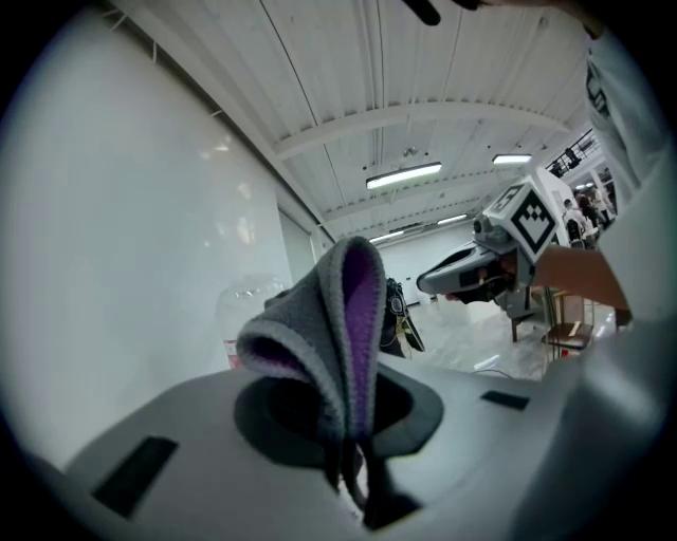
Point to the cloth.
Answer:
(330, 317)

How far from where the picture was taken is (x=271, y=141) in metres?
1.31

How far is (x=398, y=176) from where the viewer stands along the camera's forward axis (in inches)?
76.13

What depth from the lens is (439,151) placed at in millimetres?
1930

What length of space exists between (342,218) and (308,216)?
819 mm

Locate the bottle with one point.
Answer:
[244,317]

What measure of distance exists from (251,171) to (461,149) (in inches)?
123.76

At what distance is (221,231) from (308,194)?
1.93 meters

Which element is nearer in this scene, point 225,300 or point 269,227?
point 225,300

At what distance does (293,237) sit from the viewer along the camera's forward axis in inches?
90.42

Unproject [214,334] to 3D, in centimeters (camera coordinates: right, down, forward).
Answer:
(-52.9, 27.7, 55.2)

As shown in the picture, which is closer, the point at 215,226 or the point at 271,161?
the point at 215,226

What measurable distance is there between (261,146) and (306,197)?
3.364 ft

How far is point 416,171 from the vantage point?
186.9cm

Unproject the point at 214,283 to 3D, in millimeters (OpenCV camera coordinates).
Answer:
(-584, 66, 640)

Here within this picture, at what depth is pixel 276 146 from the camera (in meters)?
1.34

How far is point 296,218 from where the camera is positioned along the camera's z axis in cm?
246.7

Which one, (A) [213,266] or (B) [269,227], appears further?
(B) [269,227]

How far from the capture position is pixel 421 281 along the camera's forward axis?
0.20 metres
